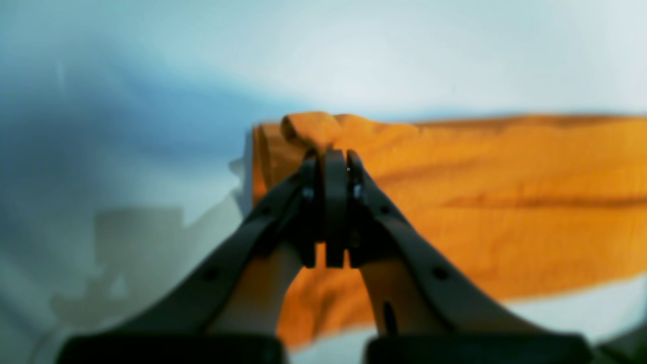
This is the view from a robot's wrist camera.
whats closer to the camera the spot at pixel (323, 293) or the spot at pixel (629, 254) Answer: That would be the spot at pixel (323, 293).
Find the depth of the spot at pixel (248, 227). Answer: Roughly 7.9 centimeters.
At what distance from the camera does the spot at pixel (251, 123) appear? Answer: Somewhere near 17.2 centimeters.
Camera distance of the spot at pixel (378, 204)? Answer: I'd estimate 9.0 centimeters.
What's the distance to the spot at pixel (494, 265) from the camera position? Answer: 20.9 centimeters or so.
